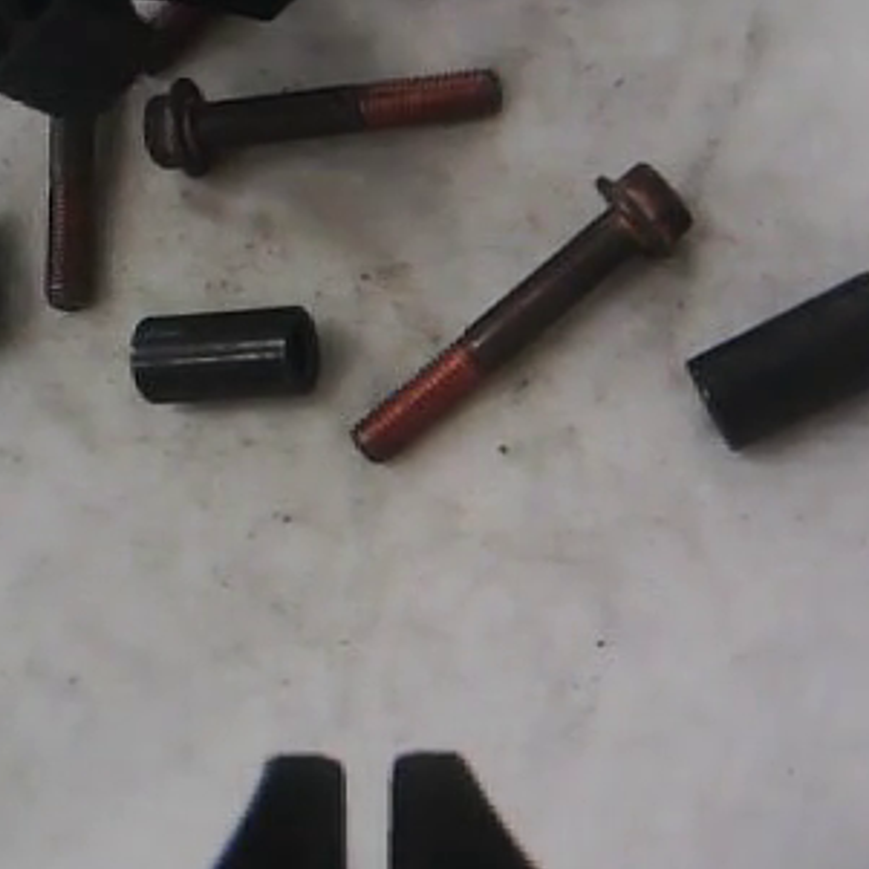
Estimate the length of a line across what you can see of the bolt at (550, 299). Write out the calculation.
True size ≈ 7.1 cm
Edge pixels: (397, 454), (668, 182)
Size in the image = √((668 - 397)² + (454 - 182)²) = 384 px
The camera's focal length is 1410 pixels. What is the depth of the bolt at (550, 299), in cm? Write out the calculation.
Distance = focal length × true size / size in the image = 1410 × 7.1 / 384 = 26.1 cm
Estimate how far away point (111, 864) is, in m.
0.272
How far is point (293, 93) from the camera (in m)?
0.295
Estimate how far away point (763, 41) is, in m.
0.272
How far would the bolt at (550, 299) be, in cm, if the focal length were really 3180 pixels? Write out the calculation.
Distance = focal length × true size / size in the image = 3180 × 7.1 / 384 = 58.8 cm
